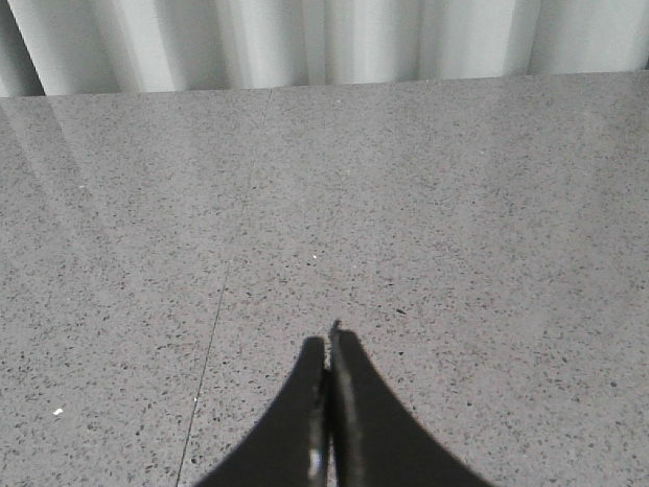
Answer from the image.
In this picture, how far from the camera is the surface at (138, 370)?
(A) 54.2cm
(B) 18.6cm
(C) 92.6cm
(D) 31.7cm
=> (D)
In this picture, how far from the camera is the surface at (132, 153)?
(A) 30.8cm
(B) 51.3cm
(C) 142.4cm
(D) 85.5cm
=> (B)
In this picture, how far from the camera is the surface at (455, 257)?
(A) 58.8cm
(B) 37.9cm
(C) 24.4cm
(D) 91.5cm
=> (B)
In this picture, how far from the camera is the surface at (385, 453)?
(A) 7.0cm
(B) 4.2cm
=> (A)
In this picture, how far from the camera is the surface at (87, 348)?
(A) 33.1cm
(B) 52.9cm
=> (A)
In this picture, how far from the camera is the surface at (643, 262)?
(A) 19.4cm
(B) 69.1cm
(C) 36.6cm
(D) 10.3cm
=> (C)
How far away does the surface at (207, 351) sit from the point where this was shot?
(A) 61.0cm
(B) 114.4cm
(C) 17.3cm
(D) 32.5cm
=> (D)
